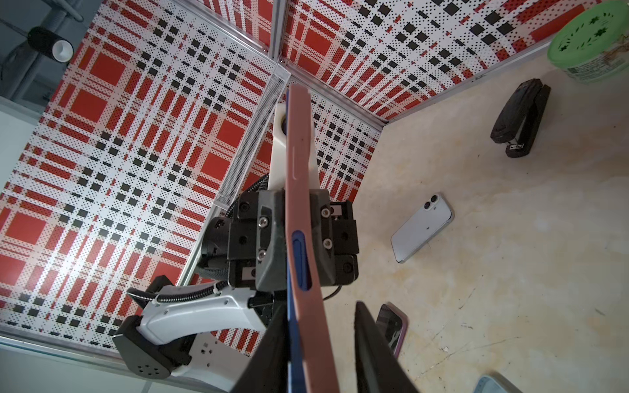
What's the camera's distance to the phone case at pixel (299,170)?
Roughly 0.100 m
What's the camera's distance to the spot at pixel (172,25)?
Roughly 0.691 m
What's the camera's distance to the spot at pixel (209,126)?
Roughly 0.732 m
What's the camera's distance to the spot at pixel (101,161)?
Roughly 0.666 m
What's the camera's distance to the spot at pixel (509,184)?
Roughly 0.319 m
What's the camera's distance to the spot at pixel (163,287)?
Roughly 0.363 m
